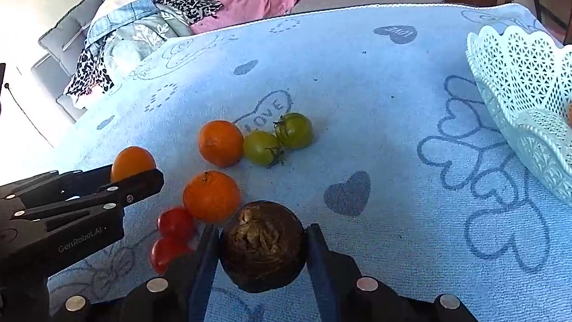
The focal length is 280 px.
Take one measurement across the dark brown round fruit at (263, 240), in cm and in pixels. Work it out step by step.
True span: about 4.0 cm
Edge pixels: (263, 200), (263, 292)
Span in the image = 292 - 200 = 92 px
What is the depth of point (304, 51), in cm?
34.8
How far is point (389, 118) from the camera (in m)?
0.214
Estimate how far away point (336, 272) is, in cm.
8.5
